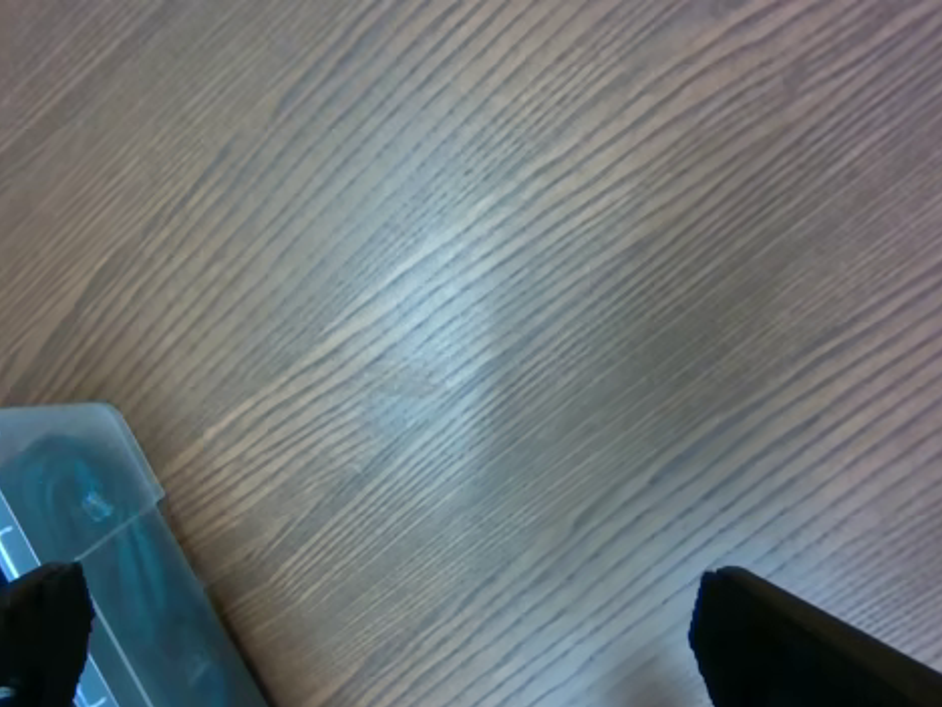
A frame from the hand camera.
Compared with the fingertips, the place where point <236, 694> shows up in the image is lower.
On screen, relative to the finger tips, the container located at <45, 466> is higher.
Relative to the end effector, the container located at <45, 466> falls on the left.
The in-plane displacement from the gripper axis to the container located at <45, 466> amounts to 18.3 centimetres to the left and 12.1 centimetres down.
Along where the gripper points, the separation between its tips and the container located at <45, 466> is 21.3 centimetres.
